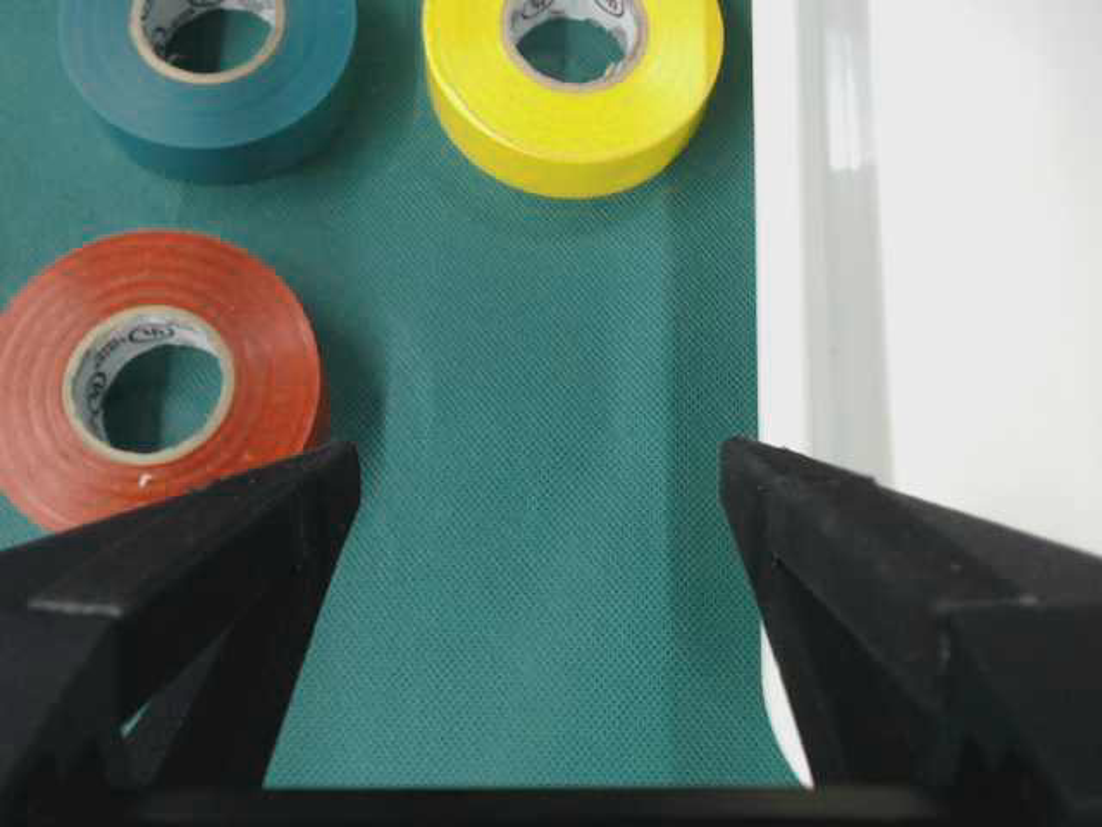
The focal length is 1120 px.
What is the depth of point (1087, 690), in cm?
7.8
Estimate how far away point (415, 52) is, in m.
0.292
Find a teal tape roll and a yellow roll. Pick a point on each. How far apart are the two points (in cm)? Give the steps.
Teal tape roll: at (238, 124), depth ≈ 26.2 cm
Yellow roll: at (553, 138), depth ≈ 26.5 cm
Offset across the image ≈ 7.4 cm
Depth offset = 26.5 − 26.2 = 0.3 cm
Distance = √(offset across the image² + depth offset²) = √(7.4² + 0.3²) = 7.4 cm
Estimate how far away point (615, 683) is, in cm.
24.9
